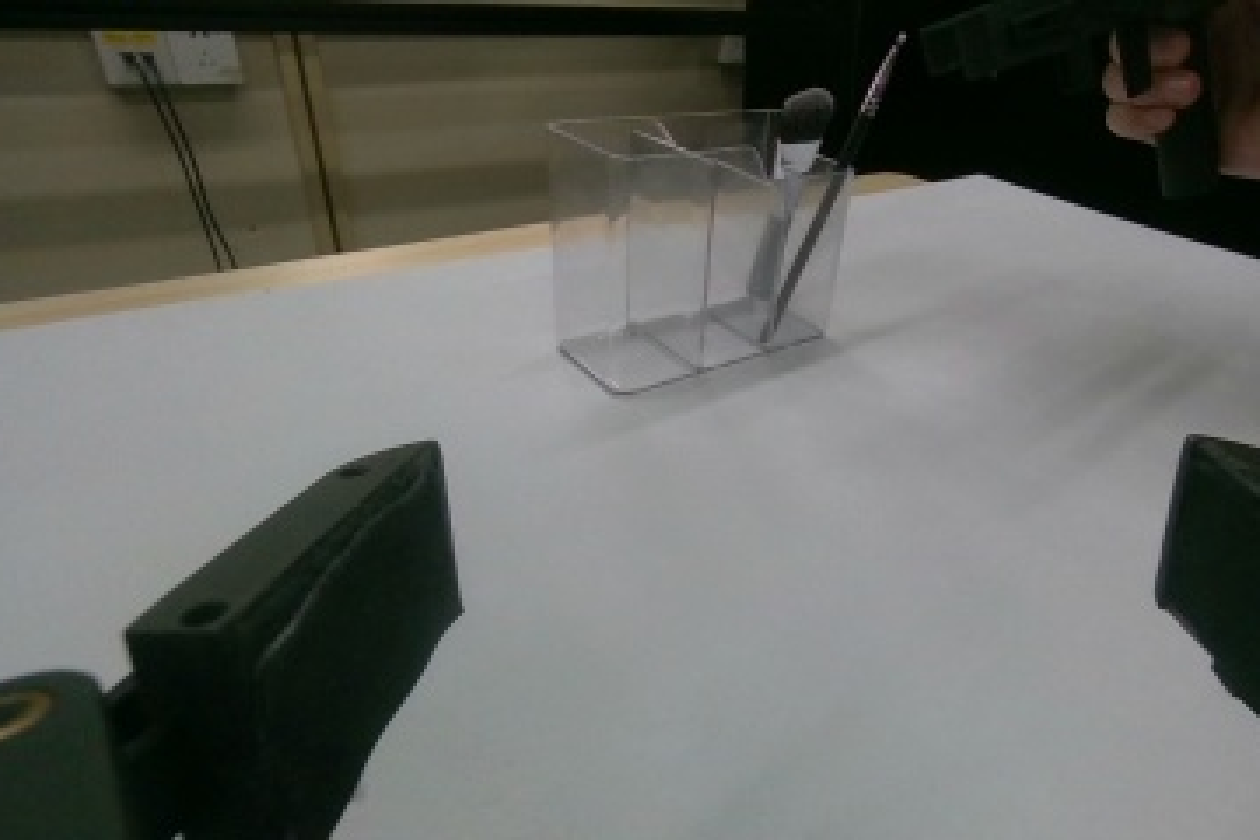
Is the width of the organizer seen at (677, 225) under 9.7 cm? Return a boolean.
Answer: false
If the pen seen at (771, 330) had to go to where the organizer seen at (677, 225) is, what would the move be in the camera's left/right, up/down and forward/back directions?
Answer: 4.0 cm to the left, then 3.3 cm up, then 6.5 cm back
